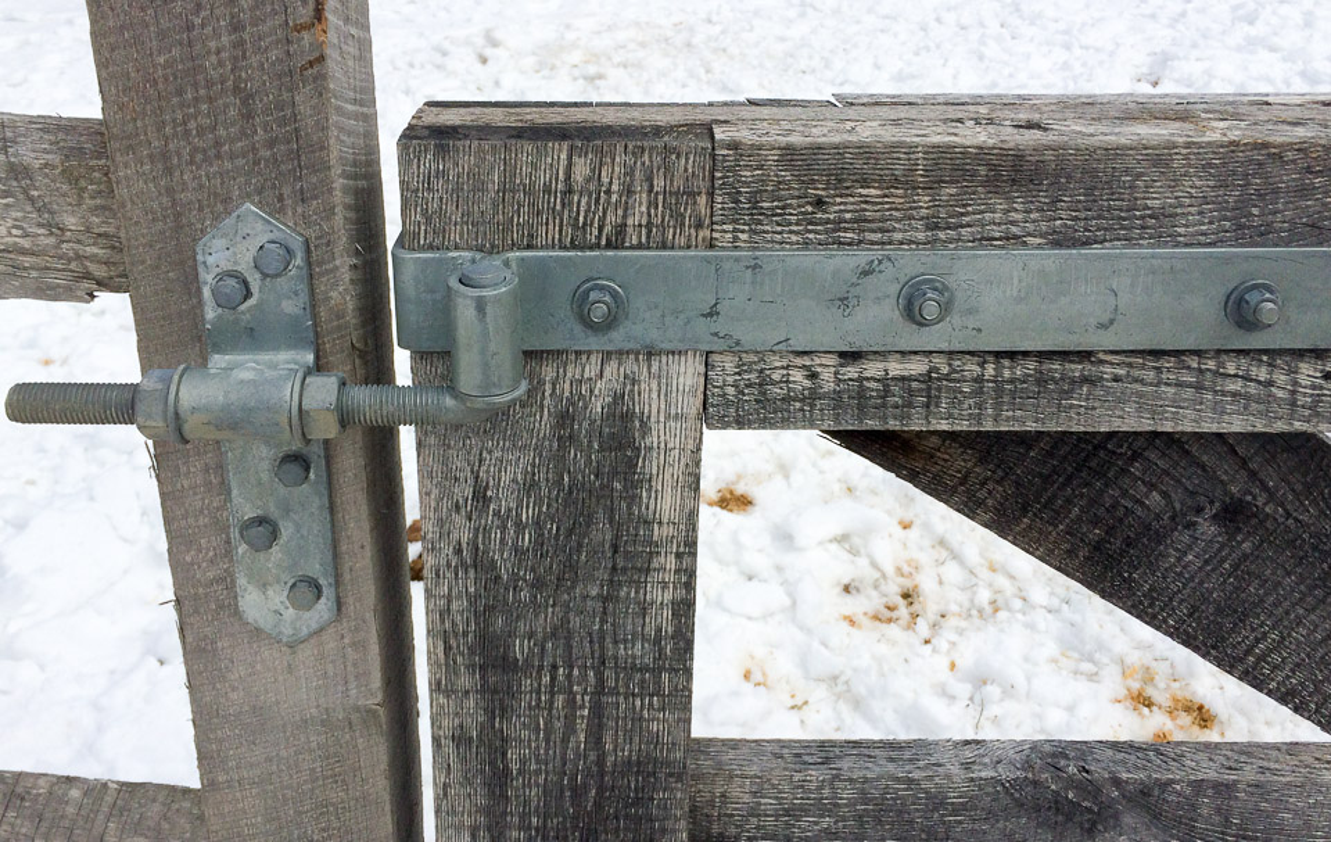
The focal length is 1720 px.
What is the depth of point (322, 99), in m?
0.662
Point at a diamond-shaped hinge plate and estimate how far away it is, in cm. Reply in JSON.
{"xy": [271, 470], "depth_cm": 70.9}
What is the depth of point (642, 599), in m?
0.725
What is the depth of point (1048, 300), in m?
0.665
